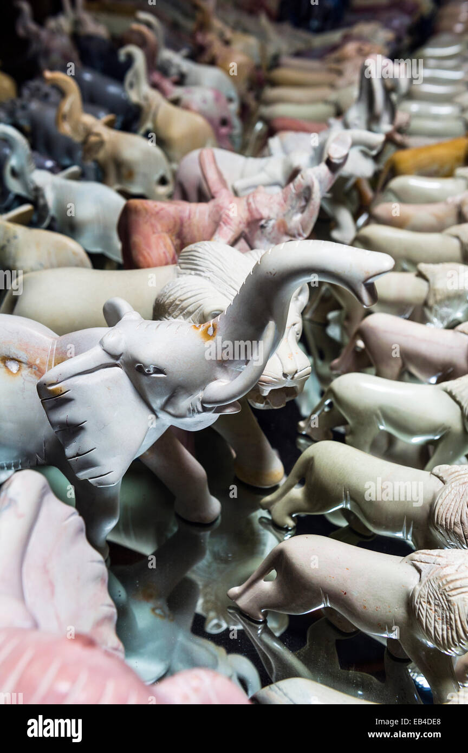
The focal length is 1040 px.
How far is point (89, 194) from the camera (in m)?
0.557
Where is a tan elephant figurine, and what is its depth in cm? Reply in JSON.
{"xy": [111, 146], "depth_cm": 62.6}
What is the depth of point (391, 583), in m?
0.329
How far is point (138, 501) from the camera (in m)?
0.416
